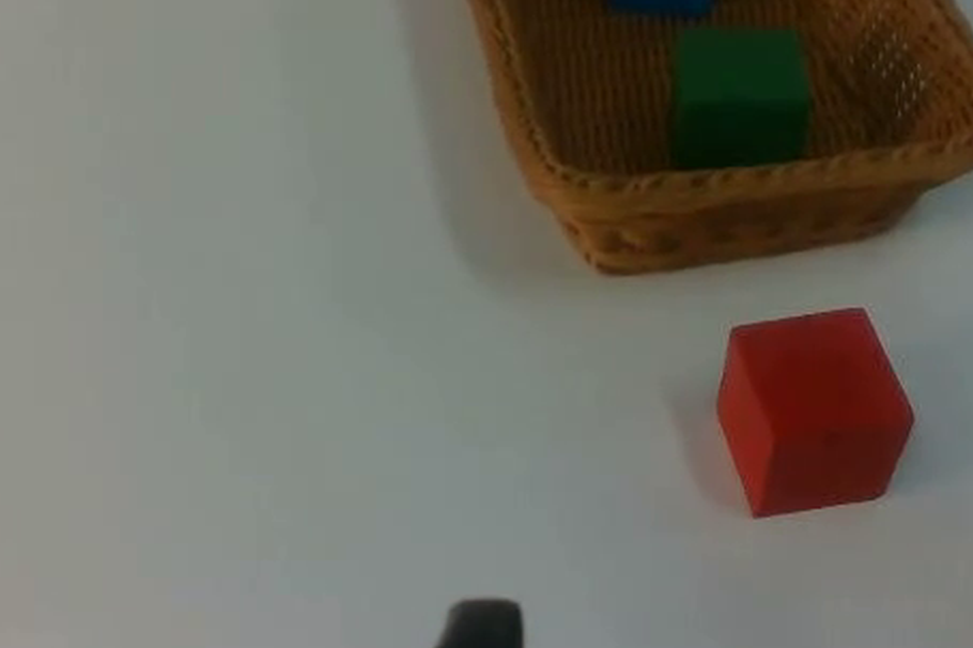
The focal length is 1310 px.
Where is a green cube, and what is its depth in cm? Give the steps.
Position in the image: (743, 99)
Endpoints: (672, 98), (809, 98)
Apparent span = 809 - 672 = 137 px
Actual span ≈ 5.3 cm
Distance = focal length · actual span / apparent span = 1310 · 5.3 / 137 = 50.7 cm
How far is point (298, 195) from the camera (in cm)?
56.3
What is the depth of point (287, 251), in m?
0.54
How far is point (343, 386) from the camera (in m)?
0.50
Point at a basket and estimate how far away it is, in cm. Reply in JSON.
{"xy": [914, 110], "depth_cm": 55.1}
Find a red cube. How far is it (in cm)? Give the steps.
Position in the image: (815, 411)
Endpoints: (800, 316), (829, 504)
Apparent span = √((829 - 800)² + (504 - 316)²) = 190 px
Actual span ≈ 6.6 cm
Distance = focal length · actual span / apparent span = 1310 · 6.6 / 190 = 45.5 cm
